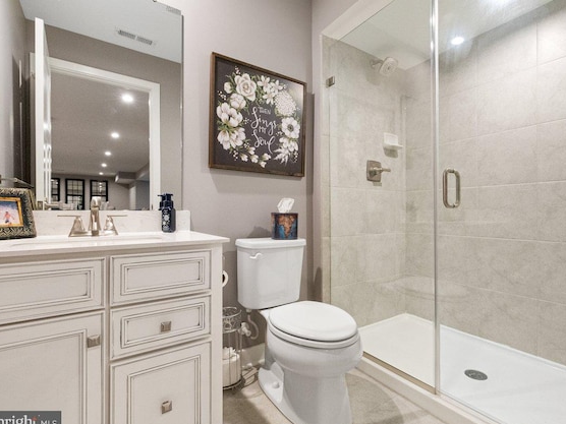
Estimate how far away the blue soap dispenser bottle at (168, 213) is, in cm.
147.7
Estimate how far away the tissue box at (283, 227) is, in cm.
172.0
